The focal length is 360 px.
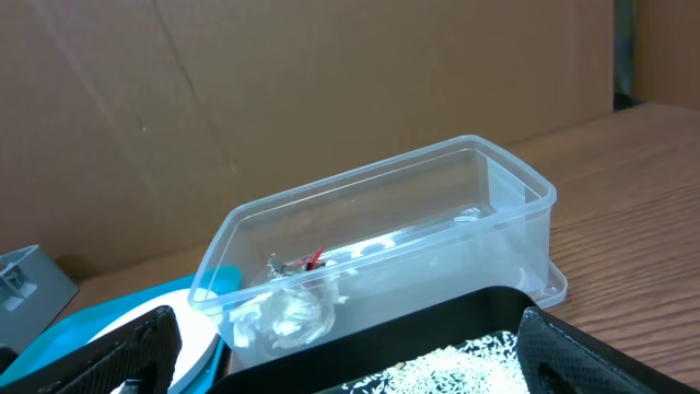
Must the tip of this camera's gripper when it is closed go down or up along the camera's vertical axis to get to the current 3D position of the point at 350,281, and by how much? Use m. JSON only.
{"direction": "down", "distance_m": 0.036}

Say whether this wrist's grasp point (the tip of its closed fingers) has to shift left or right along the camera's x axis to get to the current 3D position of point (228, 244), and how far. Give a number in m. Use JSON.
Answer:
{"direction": "left", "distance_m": 0.133}

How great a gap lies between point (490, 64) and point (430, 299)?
43.5 centimetres

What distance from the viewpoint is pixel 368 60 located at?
1.818 ft

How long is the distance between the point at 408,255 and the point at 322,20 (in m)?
0.400

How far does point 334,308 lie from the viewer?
0.992 ft

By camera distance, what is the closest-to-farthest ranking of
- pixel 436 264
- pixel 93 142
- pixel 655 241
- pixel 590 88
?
pixel 436 264 < pixel 655 241 < pixel 93 142 < pixel 590 88

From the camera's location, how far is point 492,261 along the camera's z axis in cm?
29.6

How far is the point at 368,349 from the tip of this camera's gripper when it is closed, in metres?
0.216

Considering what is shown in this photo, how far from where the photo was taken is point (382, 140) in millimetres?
610

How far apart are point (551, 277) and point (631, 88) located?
52.6 cm

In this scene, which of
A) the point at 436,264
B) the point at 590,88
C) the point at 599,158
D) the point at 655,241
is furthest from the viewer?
the point at 590,88

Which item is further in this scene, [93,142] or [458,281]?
[93,142]

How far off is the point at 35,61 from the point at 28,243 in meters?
0.327

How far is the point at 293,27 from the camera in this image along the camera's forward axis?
52.5cm

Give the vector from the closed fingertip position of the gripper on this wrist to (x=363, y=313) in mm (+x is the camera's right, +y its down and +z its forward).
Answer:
(15, 67, 212)

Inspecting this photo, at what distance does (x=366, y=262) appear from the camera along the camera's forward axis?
28.0 cm

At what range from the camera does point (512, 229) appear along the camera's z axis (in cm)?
28.0

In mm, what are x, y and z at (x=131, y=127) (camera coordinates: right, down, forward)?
(-343, -108, 561)

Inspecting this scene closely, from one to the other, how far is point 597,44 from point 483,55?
0.193 metres

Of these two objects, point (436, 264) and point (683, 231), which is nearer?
point (436, 264)

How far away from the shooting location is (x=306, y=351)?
284 millimetres

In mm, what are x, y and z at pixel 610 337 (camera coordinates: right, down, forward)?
(199, 107, 265)

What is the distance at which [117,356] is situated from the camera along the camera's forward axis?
0.071 meters

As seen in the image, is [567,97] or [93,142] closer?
[93,142]

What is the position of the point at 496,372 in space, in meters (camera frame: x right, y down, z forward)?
(0.112, 0.133, 0.265)

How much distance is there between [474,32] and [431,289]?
0.436m
